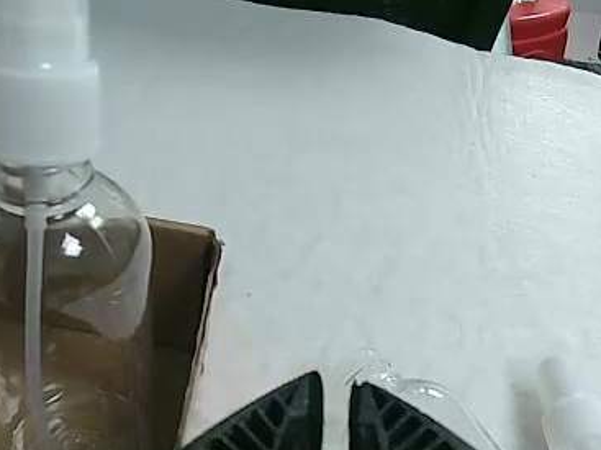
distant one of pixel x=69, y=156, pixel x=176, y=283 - Pixel x=176, y=283
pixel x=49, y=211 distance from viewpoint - 158 mm
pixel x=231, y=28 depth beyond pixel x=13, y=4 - 291 mm
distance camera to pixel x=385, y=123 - 381 mm
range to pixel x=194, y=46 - 404 mm
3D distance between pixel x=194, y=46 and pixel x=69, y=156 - 266 mm
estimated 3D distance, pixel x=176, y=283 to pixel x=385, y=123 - 175 mm
